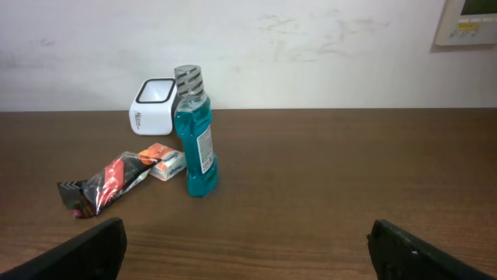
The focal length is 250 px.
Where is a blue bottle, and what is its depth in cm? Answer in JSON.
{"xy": [194, 115], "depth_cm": 29.7}
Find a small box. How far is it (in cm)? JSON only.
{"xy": [172, 166], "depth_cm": 39.0}
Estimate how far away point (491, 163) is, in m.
0.394
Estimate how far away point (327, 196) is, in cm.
34.9
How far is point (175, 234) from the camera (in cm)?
30.4
